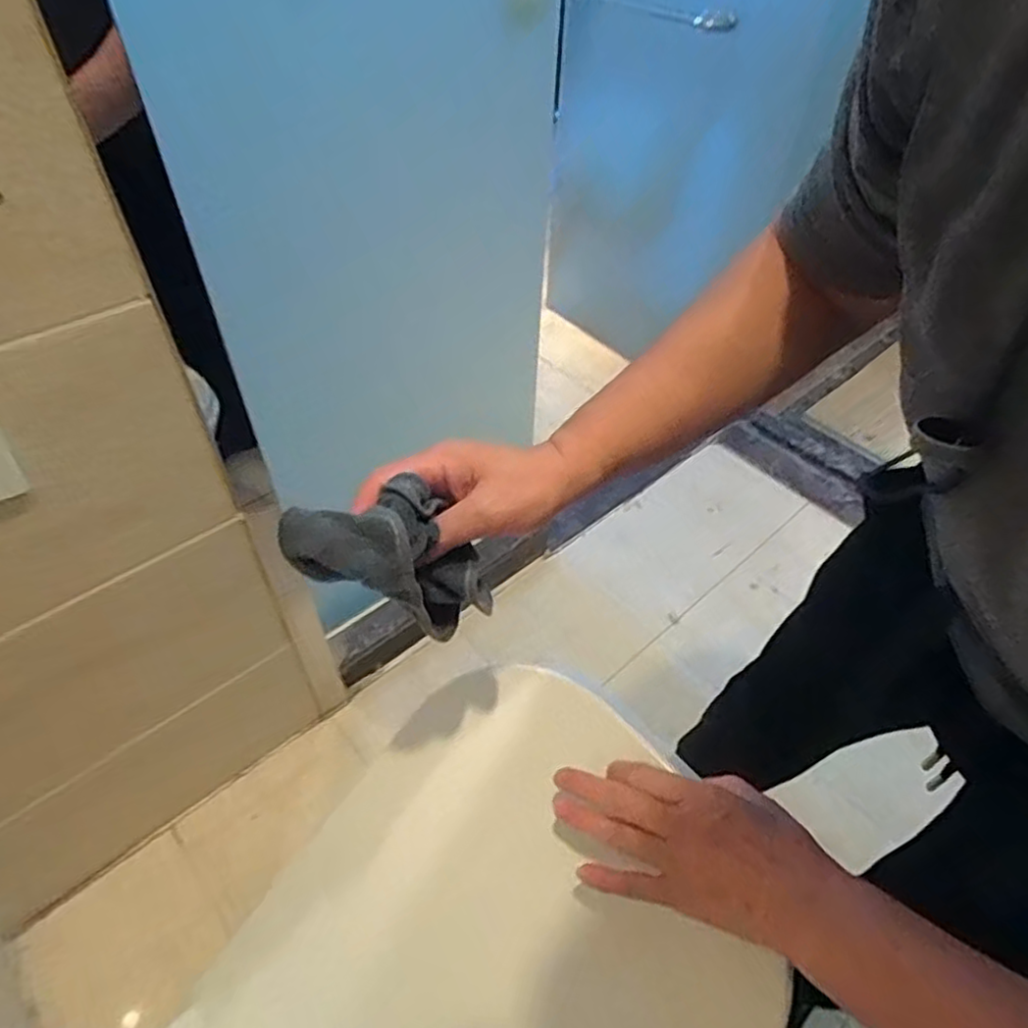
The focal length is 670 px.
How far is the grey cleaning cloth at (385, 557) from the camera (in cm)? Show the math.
Edge pixels: (284, 512), (492, 613)
Physical size: about 13.3 cm
Size in pixels = sqrt((492 - 284)^2 + (613 - 512)^2) = 231 px
Distance = focal length * physical size / size in pixels = 670 * 13.3 / 231 = 38.6 cm
